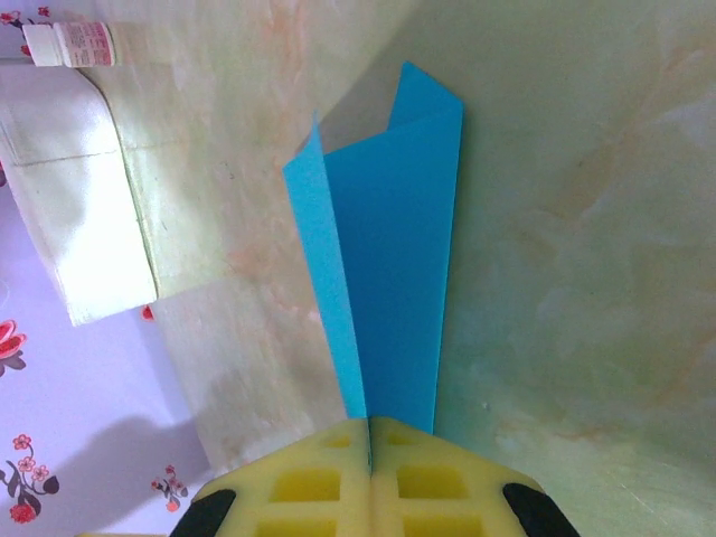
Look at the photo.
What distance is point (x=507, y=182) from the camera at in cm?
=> 8.7 centimetres
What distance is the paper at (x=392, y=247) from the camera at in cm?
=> 9.9 centimetres
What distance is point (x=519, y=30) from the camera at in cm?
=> 7.6 centimetres
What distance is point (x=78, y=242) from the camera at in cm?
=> 43.5 centimetres
